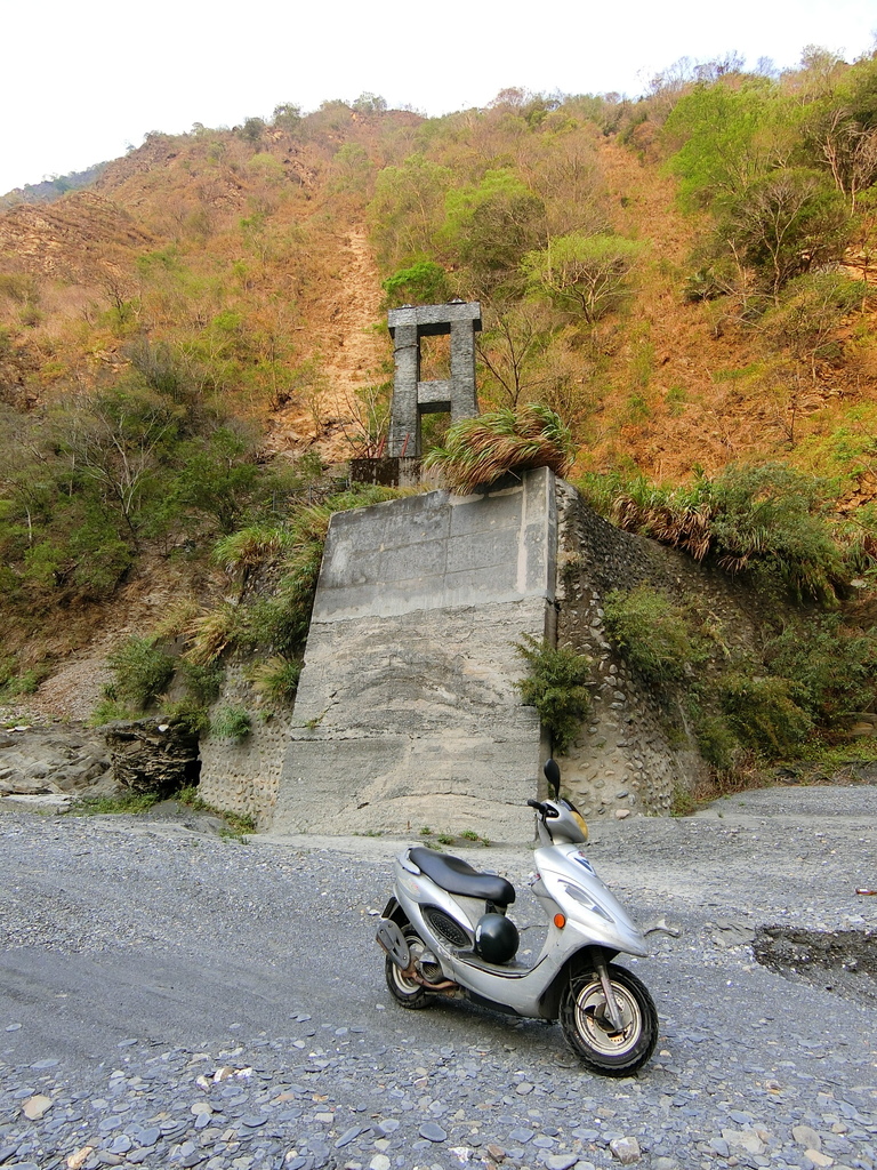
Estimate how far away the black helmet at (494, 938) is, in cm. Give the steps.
Endpoints: (497, 913), (497, 965)
Actual size ≈ 21.6 cm
Apparent size = 965 − 913 = 52 px
Focal length ≈ 680 px
Distance = focal length × actual size ÷ apparent size = 680 × 21.6 ÷ 52 = 282.5 cm
